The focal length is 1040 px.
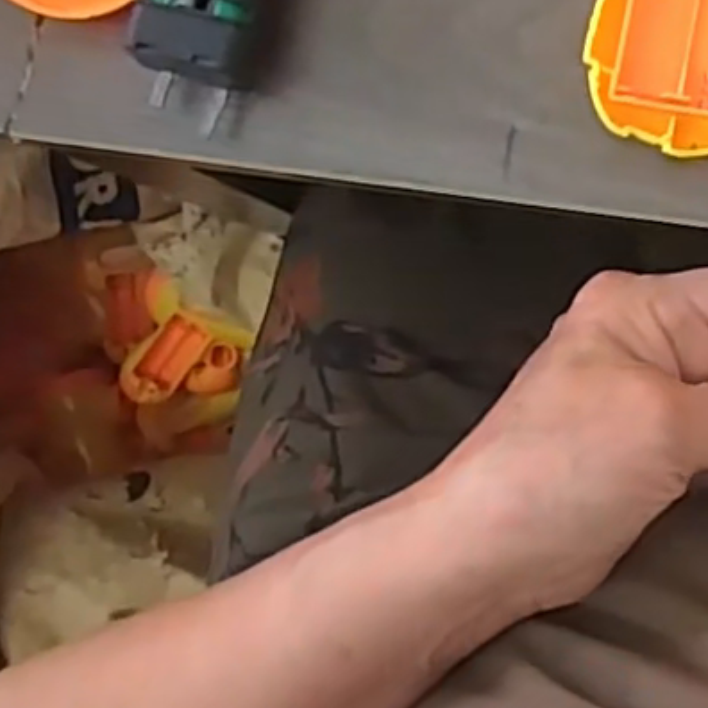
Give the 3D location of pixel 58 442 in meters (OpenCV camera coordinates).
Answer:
(-0.233, 0.068, 0.865)

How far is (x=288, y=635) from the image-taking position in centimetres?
26.6

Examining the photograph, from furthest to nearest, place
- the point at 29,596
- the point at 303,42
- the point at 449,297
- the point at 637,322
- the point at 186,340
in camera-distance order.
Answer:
the point at 186,340 > the point at 29,596 > the point at 449,297 > the point at 303,42 > the point at 637,322

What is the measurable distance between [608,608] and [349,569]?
0.071 metres

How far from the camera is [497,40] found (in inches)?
10.64

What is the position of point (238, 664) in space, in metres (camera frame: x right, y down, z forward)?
(-0.028, 0.077, 0.271)

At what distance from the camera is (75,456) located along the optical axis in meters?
0.863

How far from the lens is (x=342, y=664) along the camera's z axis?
0.857 feet

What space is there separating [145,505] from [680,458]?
49.3cm

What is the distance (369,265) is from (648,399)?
197 millimetres

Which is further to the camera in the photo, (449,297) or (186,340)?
(186,340)

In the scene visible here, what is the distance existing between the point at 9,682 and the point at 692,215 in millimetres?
223

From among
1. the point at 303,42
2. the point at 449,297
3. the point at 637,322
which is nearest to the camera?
the point at 637,322

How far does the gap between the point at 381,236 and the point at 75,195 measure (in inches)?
8.72

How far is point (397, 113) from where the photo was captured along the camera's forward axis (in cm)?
27.5

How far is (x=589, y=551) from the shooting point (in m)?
0.246

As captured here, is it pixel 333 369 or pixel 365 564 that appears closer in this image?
pixel 365 564

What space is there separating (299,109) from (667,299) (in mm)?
110

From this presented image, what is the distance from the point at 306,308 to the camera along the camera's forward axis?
0.427 metres

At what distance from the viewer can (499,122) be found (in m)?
0.269

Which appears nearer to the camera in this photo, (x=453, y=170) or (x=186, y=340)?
(x=453, y=170)

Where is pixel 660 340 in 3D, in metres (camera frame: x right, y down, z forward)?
(0.076, -0.003, 0.253)

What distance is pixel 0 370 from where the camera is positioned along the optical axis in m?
0.896
